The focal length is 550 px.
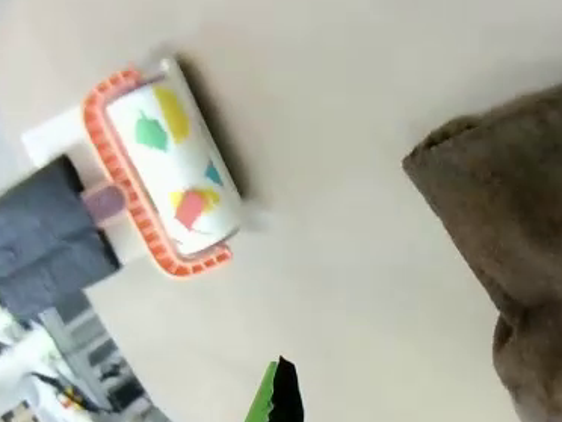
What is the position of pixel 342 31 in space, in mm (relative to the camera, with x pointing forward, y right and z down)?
(247, 28, -84)

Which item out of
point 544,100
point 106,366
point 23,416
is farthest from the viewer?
point 23,416

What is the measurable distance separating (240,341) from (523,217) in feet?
1.054

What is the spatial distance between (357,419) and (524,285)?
0.796 ft

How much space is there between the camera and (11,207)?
1.048 feet

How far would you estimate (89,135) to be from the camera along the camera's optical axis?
12.65 inches

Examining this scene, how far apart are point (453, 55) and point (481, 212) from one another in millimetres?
67

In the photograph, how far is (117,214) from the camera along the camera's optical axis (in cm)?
33.5

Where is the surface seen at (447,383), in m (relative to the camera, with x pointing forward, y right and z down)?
(0.317, 0.101, 0.107)

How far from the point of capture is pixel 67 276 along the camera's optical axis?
0.332 metres

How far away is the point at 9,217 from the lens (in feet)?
1.048

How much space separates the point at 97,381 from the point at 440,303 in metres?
1.919

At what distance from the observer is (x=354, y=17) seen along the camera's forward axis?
0.783ft

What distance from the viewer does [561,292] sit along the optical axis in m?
0.202

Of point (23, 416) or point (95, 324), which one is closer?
point (95, 324)

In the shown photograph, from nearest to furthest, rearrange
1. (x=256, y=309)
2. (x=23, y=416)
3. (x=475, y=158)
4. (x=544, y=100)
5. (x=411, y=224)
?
1. (x=544, y=100)
2. (x=475, y=158)
3. (x=411, y=224)
4. (x=256, y=309)
5. (x=23, y=416)

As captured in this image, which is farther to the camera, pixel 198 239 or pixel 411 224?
pixel 198 239

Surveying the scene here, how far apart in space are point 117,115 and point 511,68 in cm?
22.0

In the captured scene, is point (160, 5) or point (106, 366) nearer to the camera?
point (160, 5)

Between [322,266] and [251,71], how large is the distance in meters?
0.128

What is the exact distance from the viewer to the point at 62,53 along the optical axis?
0.452 meters

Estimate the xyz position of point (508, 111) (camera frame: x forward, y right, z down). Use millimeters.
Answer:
(205, 90, -40)

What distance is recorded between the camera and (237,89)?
1.042 ft
